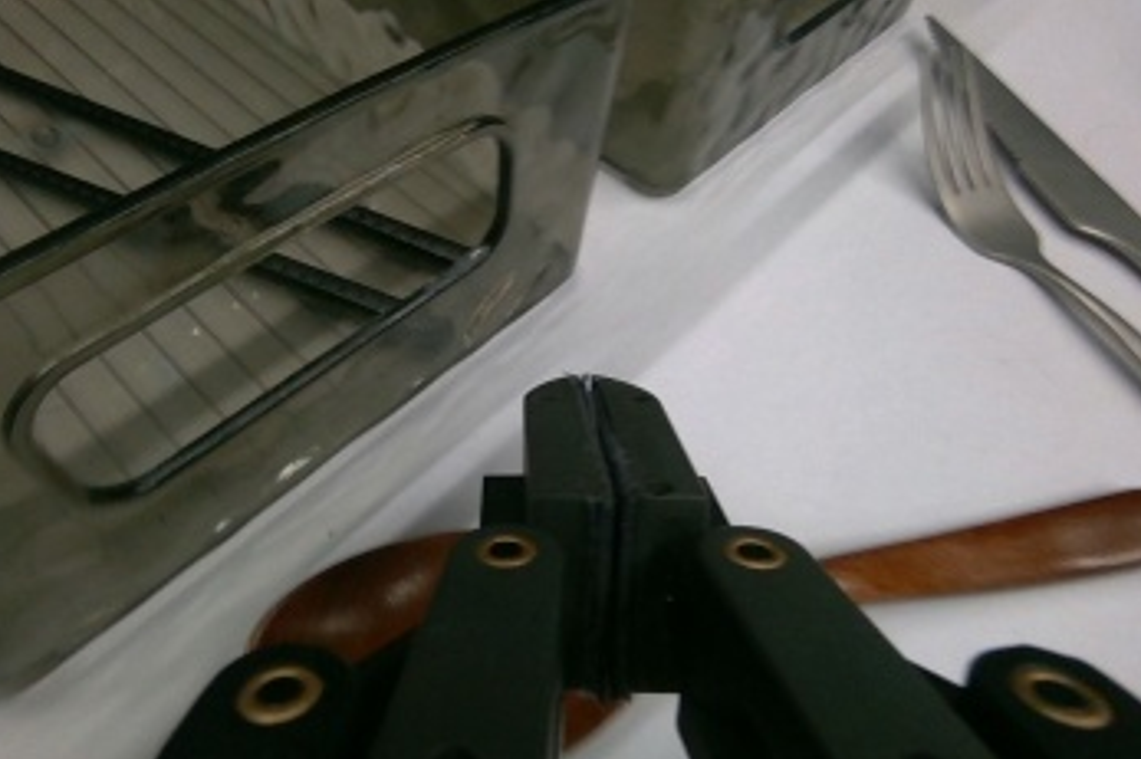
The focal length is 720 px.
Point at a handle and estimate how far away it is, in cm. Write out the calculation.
Position in the image: (1116, 530)
Opposite edges: (1000, 520), (1014, 588)
Span in the image = sqrt((1014 - 1000)^2 + (588 - 520)^2) = 69 px
Actual span: about 1.4 cm
Distance = focal length * actual span / span in the image = 720 * 1.4 / 69 = 14.6 cm
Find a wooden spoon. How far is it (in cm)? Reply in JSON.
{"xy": [360, 602], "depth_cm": 11.9}
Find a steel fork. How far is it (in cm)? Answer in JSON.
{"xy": [991, 221], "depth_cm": 19.9}
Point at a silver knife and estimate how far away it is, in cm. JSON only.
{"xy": [1067, 185], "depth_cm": 20.7}
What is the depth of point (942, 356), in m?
0.177
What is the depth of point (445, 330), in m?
0.151
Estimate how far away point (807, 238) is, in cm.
19.4
